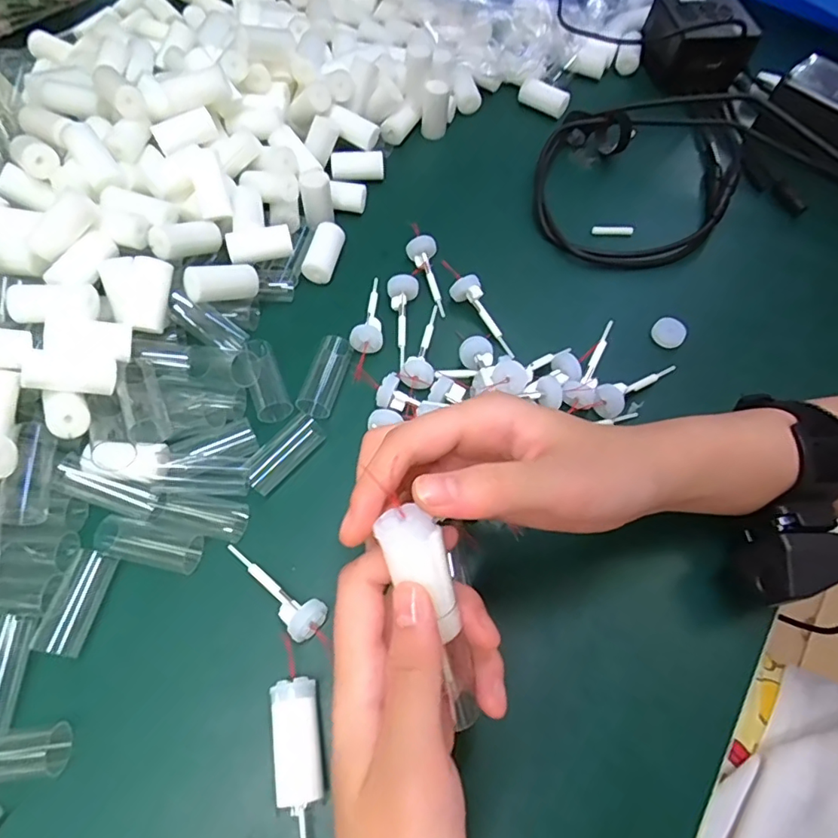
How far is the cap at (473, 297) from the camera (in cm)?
36.7
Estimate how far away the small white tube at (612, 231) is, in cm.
41.4
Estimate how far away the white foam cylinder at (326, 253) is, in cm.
38.1
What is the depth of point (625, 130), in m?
0.408
